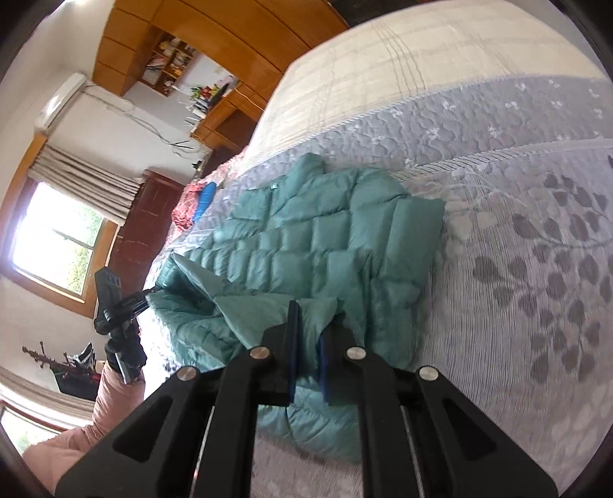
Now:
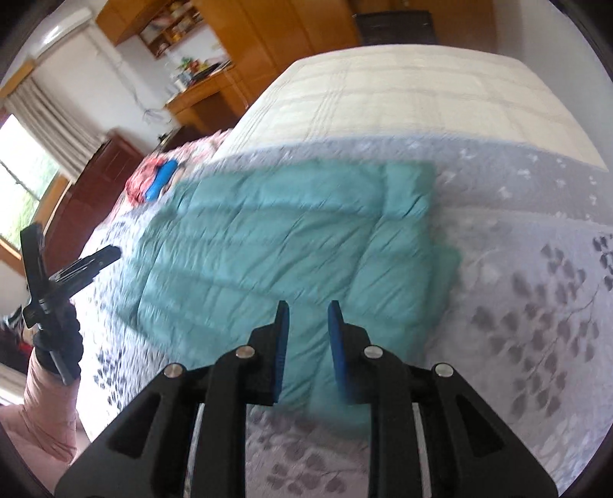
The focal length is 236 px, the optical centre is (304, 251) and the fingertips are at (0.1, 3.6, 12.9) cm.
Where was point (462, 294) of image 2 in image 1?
[459, 246]
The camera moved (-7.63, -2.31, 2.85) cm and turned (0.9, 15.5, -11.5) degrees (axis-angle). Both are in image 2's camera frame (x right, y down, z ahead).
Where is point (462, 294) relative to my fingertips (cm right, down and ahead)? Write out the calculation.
Same point in image 1: (459, 246)
Lens distortion: too large to triangulate
Depth ≈ 21.4 cm
Right of the camera ≈ 17.5 cm
Down from the camera ≈ 4.8 cm
Offset = (right, down, depth) - fingertips = (17.5, 4.8, 21.4) - (0.1, 3.6, 12.9) = (17.4, 1.2, 8.5) cm
Is that point where the fingertips would close? no
